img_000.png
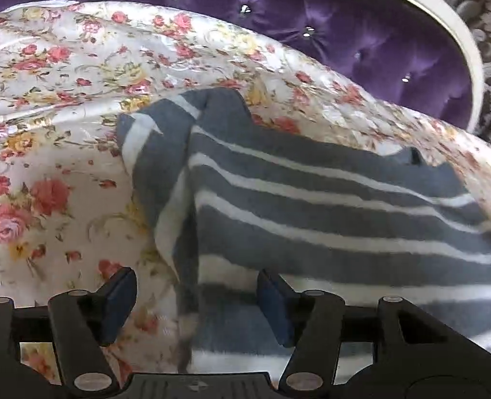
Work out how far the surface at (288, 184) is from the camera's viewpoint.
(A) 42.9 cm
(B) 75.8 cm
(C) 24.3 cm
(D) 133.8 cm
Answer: C
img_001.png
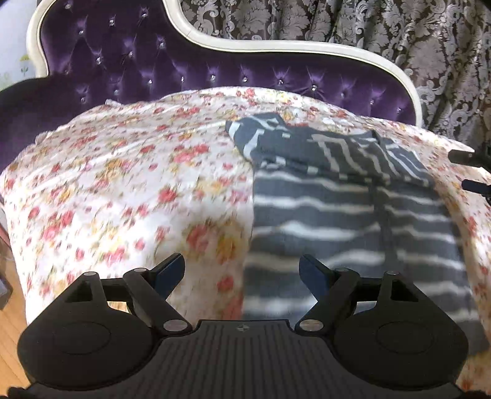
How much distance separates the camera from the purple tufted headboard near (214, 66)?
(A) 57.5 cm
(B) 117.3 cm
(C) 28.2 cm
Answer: A
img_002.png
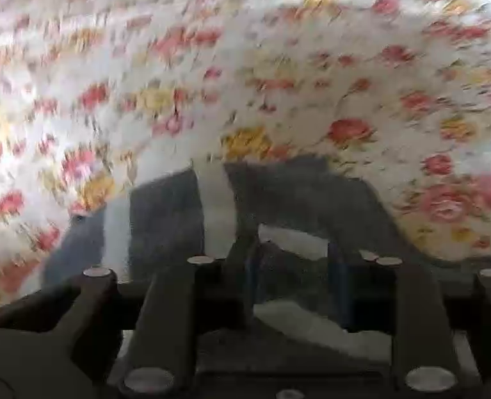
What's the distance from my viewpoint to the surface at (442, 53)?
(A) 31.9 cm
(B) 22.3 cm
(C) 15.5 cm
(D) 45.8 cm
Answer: A
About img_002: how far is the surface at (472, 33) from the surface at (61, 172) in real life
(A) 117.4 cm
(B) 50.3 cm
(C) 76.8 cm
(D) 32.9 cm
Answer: D
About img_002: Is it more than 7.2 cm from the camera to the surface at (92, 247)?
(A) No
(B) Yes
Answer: B
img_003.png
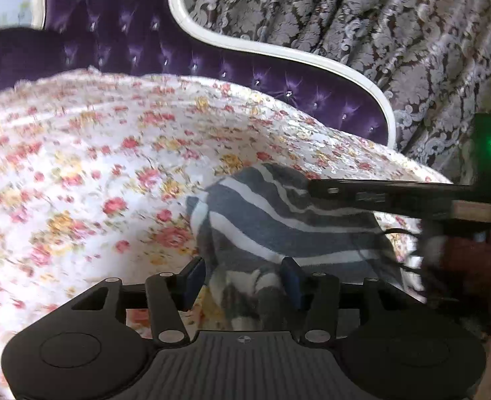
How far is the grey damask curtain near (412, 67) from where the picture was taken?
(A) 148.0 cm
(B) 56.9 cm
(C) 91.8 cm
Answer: B
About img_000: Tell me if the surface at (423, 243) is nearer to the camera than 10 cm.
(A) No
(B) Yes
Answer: A
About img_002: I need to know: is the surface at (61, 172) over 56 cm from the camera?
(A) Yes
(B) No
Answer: B
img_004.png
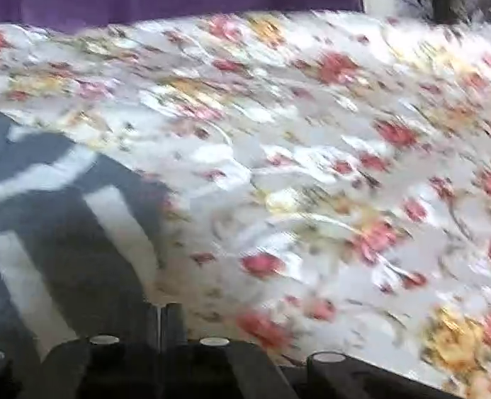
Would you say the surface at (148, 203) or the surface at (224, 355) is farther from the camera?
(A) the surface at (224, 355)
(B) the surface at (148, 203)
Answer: B
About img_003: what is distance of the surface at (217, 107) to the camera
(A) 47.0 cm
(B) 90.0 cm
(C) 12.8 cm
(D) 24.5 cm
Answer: A
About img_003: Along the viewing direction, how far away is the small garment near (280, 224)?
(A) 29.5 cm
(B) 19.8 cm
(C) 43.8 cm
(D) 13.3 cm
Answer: B
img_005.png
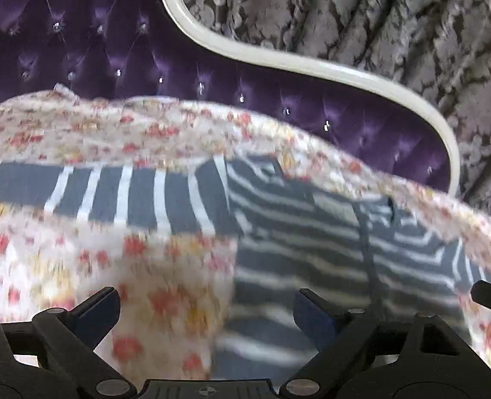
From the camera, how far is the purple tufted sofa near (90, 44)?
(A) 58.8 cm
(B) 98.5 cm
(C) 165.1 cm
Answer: A
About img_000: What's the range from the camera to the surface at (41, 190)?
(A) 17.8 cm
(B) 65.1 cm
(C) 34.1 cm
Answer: A
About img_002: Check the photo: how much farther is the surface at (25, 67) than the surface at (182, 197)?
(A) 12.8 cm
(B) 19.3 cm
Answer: B
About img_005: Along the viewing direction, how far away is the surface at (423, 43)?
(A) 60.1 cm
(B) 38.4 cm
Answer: A
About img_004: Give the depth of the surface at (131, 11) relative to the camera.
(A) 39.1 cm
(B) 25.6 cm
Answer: A
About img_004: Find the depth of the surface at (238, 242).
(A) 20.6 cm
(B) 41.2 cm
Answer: A
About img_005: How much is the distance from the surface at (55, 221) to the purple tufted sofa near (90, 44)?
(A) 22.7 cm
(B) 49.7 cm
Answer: B
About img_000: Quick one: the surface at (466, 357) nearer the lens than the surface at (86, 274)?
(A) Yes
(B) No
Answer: A
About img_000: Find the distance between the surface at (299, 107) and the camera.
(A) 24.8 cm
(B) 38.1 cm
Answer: B
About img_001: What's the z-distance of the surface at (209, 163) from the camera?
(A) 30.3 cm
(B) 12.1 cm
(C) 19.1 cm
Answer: A
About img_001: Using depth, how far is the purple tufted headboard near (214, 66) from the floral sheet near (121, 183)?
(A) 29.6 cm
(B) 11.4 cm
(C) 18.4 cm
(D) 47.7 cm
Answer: D
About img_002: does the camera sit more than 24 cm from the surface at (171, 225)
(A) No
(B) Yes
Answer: A
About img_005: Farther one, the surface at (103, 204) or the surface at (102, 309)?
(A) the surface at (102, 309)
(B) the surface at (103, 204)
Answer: B
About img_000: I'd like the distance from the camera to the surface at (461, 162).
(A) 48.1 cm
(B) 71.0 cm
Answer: A
